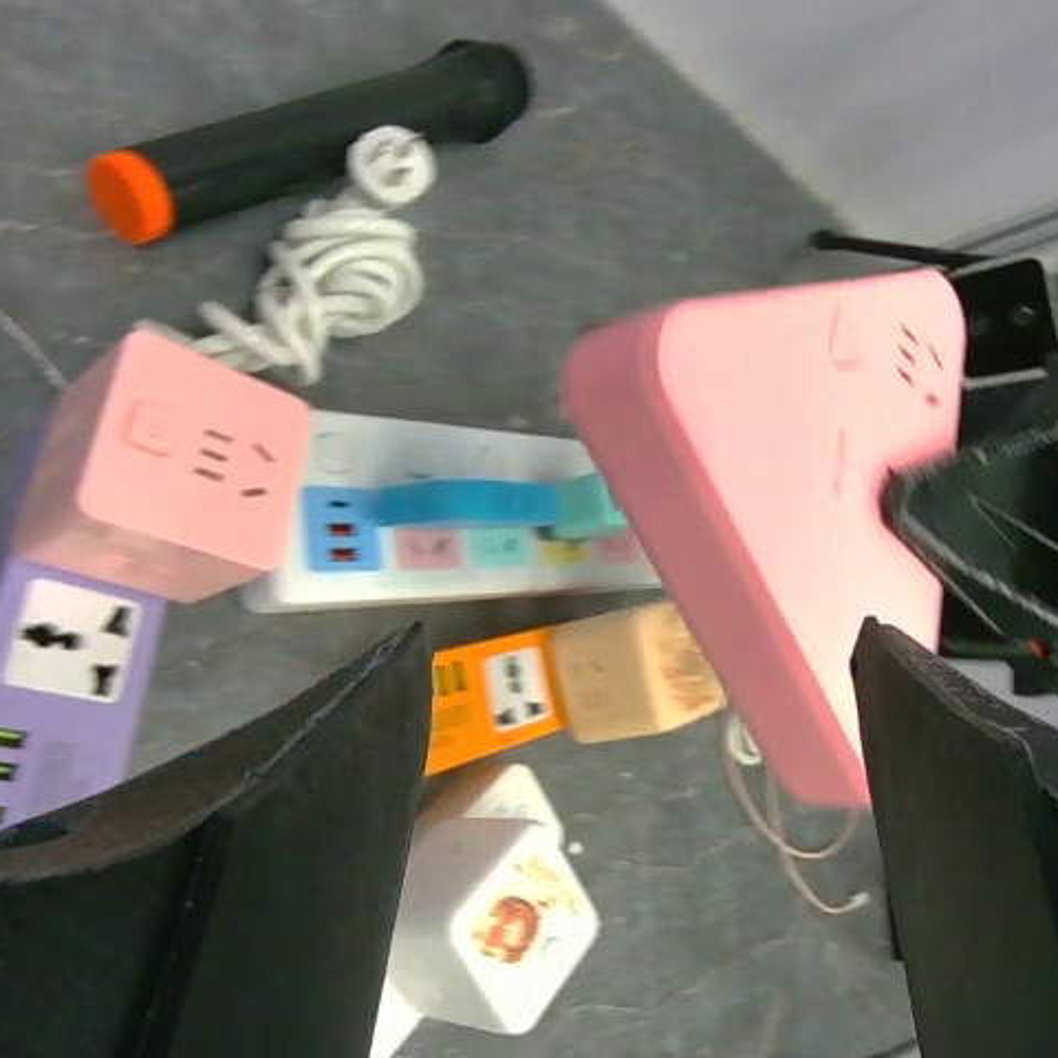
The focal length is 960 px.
If a fog effect that thickens with distance were added to this image, which of the beige cube seen at (640, 684) or the pink cube-shaped block seen at (173, 457) would look more washed out? Answer: the beige cube
If I flick the pink cube-shaped block seen at (173, 457) sideways toward whichever left-or-right border of the image is closest, does it go right or left? Answer: left
Which of the pink cube-shaped block seen at (173, 457) or the beige cube seen at (640, 684) could be slid left, as the camera sees it, without getting any closer to the other? Answer: the pink cube-shaped block
Once the picture is rotated 180 degrees, which would have the smaller top-origin y pixel value, the beige cube seen at (640, 684) or the pink cube-shaped block seen at (173, 457)? Answer: the beige cube
